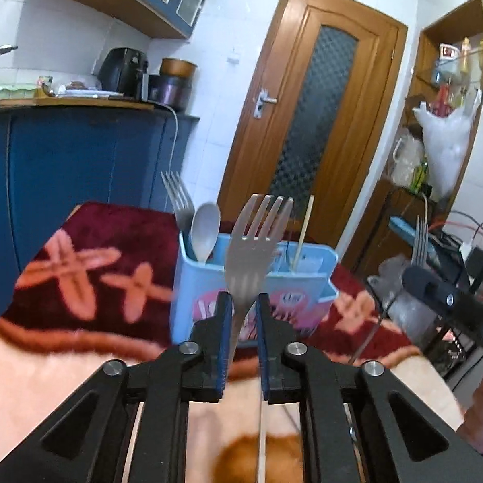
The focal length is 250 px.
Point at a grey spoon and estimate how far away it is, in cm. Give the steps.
Location: (205, 228)
Edges: (190, 229), (218, 234)
Span in pixels = sqrt((218 - 190)^2 + (234 - 229)^2) = 28 px
Real span: about 2.8 cm
Depth = focal length * real span / span in pixels = 250 * 2.8 / 28 = 25.0 cm
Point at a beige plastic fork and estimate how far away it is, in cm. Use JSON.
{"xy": [251, 250], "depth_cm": 11.3}
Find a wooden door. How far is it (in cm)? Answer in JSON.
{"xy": [316, 121], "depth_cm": 132.8}
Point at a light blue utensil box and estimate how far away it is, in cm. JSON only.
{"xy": [291, 283], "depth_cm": 23.3}
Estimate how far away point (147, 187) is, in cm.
119.7
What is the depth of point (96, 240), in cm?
34.1
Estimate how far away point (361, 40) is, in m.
1.065
